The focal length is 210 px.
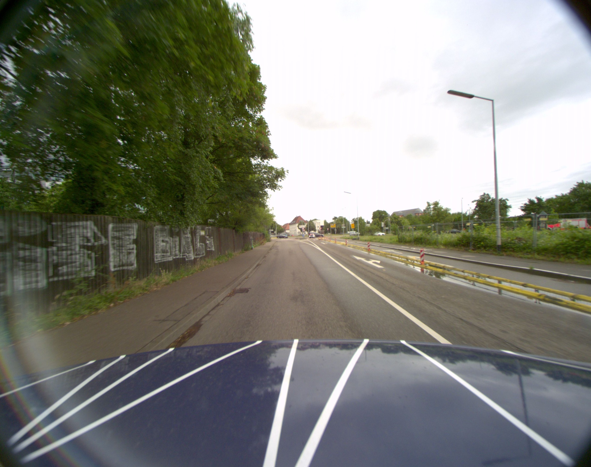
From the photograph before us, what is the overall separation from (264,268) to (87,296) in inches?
271

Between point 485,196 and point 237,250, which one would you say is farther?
point 485,196

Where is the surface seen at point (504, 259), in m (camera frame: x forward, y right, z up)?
(10.30, 10.30, -1.17)

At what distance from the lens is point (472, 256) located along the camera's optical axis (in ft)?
38.8

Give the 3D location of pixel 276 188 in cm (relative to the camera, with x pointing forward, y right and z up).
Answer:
(1142, -111, 261)

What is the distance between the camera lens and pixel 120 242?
18.0ft

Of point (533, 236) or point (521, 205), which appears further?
point (521, 205)

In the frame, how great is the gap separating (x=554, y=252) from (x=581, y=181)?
83.5m

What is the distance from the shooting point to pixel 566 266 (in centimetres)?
808

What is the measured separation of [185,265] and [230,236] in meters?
7.71

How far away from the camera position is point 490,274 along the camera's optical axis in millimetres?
7891

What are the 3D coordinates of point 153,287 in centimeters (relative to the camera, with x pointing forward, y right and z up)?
(600, -413, -149)

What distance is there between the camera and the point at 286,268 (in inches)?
402

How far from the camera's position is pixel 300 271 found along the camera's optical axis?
9.53 m

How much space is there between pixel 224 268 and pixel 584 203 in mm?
93996

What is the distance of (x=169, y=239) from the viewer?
7.53 meters

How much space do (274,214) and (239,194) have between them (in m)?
8.90

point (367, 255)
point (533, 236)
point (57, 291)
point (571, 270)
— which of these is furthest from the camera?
point (367, 255)

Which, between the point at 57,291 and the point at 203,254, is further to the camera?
the point at 203,254

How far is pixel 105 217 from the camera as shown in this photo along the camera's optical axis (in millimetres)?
5631

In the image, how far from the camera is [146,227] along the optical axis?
6427 millimetres

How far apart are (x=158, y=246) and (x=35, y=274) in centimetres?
325

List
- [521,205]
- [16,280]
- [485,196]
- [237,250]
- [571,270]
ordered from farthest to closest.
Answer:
[521,205] > [485,196] > [237,250] > [571,270] > [16,280]
